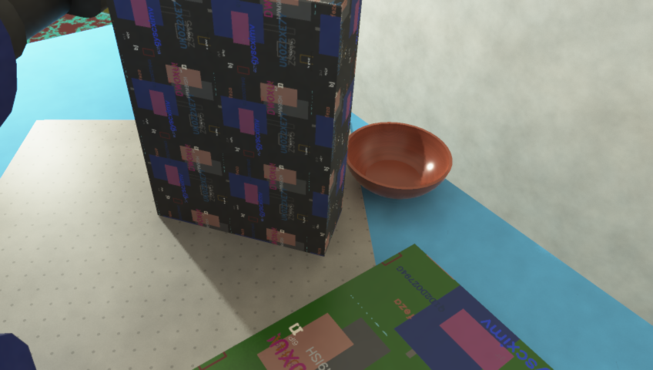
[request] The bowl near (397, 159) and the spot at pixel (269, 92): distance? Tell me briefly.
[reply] Just about 23.1 cm.
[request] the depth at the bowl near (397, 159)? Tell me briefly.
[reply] Approximately 54.6 cm.
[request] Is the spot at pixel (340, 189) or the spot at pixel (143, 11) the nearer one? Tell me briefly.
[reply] Looks like the spot at pixel (143, 11).
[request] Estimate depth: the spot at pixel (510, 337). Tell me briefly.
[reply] 37.5 cm from the camera.
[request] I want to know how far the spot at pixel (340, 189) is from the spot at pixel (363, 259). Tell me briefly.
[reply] ~6.5 cm
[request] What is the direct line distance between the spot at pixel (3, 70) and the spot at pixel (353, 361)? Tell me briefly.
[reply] Looks like 31.2 cm.
